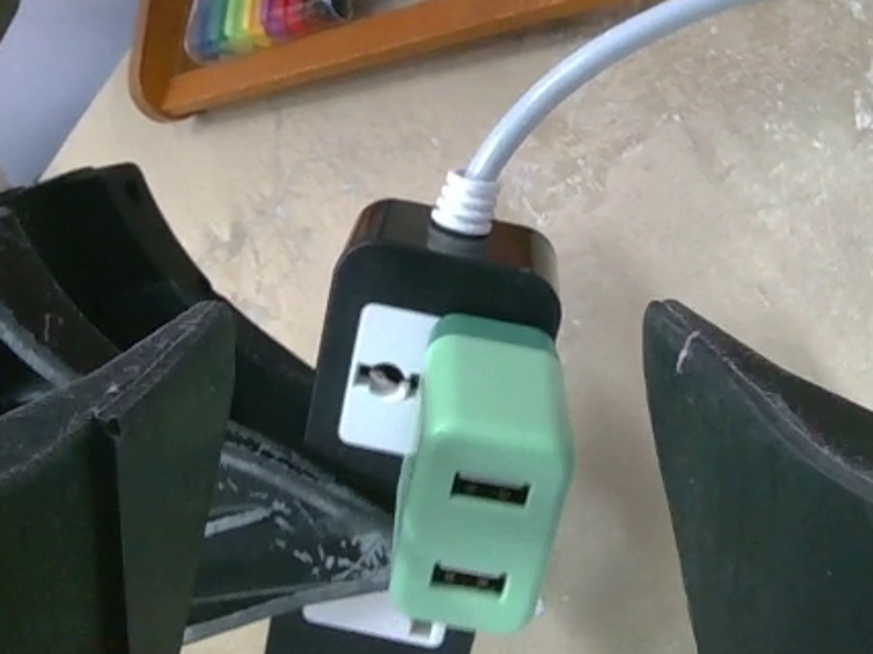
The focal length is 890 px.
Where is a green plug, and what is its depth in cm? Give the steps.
Pixel: (487, 466)
Edge pixels: (454, 625), (518, 325)
Apparent size = √((518 − 454)² + (625 − 325)²) = 307 px
True size ≈ 5.8 cm
Distance = focal length × true size / apparent size = 890 × 5.8 / 307 = 16.8 cm
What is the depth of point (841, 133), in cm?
27.0
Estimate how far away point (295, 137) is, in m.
0.43
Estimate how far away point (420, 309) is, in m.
0.19
